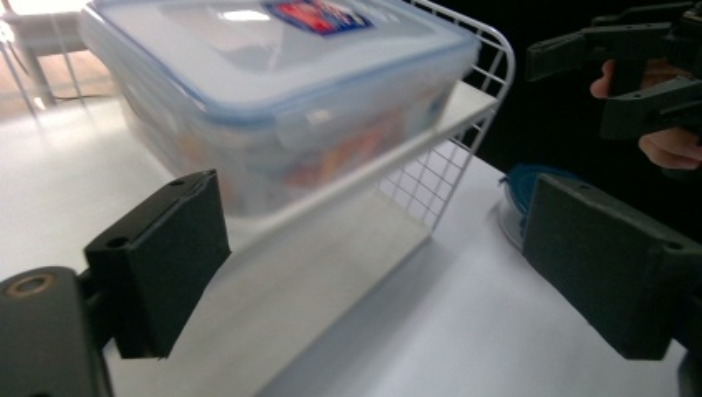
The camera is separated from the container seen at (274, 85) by 14.0 cm.
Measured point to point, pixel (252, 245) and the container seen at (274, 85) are 7.2 cm apart.
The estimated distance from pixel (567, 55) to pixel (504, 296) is 27.6 cm.
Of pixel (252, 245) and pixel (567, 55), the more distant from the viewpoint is pixel (567, 55).
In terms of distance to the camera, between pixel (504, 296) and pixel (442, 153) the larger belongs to pixel (442, 153).
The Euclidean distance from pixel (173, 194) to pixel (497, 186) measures 56.9 cm.
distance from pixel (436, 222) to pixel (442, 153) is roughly 19.8 cm
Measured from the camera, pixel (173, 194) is 8.2 cm away.
